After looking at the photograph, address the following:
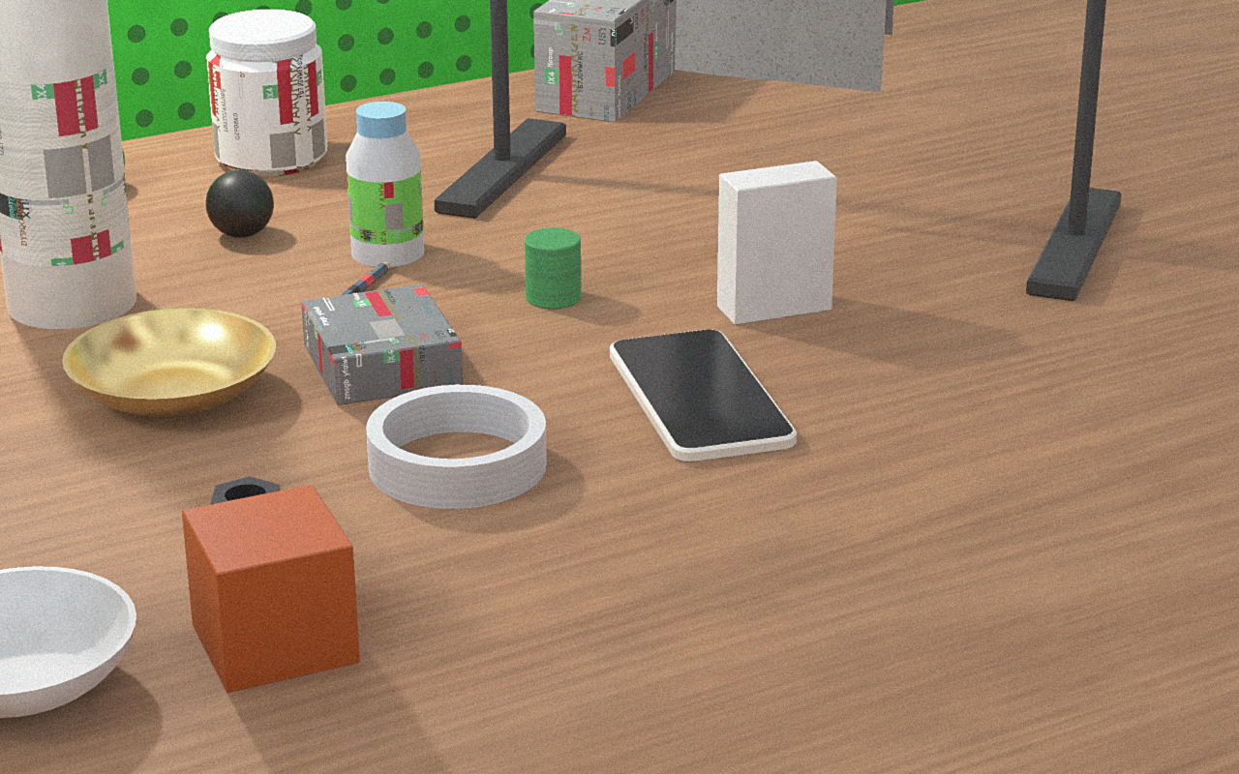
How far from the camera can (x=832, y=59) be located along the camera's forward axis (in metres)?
1.507

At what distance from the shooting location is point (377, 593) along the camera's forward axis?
1.148 metres

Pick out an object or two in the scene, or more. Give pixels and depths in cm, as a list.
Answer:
- phone [702, 396]: 131.6 cm
- box [601, 54]: 170.6 cm

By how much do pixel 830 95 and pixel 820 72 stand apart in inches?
10.45

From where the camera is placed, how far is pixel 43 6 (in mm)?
1334

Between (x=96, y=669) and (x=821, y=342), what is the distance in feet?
1.690

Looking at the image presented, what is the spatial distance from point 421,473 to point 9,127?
0.342 meters

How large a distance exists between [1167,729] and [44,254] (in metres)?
0.703

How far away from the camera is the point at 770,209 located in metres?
1.392

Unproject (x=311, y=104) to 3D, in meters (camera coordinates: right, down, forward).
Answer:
(-0.206, -0.189, 1.622)

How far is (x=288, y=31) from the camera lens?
63.20 inches

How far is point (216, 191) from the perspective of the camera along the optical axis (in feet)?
4.972

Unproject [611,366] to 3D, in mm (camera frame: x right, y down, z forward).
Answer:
(-5, -12, 1369)

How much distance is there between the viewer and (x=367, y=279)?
146.3 centimetres

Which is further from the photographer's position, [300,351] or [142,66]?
[142,66]

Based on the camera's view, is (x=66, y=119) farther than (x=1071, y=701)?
Yes

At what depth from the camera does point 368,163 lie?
4.815 feet

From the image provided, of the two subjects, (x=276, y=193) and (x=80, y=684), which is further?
(x=276, y=193)
